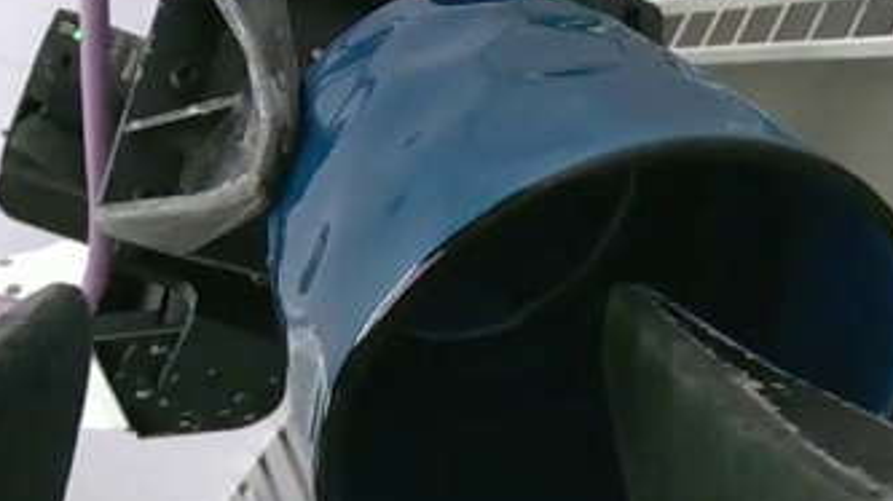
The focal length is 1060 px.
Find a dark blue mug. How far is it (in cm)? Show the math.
Location: (508, 159)
Opposite edges: (316, 498), (755, 108)
Apparent size = sqrt((755 - 316)**2 + (498 - 108)**2) = 587 px
True size ~ 7.6 cm
Distance = focal length * true size / apparent size = 1060 * 7.6 / 587 = 13.7 cm
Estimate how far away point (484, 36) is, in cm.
16.6
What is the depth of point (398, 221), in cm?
13.4
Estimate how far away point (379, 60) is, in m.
0.173
